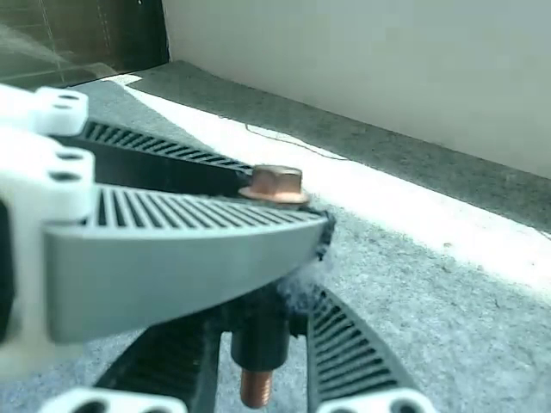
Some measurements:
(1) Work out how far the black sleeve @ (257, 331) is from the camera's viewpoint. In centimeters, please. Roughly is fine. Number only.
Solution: 11
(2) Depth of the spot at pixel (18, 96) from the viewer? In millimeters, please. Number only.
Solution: 108
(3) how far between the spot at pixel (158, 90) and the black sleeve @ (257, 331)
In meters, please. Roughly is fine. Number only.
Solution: 0.58
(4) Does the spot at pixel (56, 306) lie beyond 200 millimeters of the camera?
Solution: no
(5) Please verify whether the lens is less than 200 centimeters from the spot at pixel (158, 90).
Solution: yes
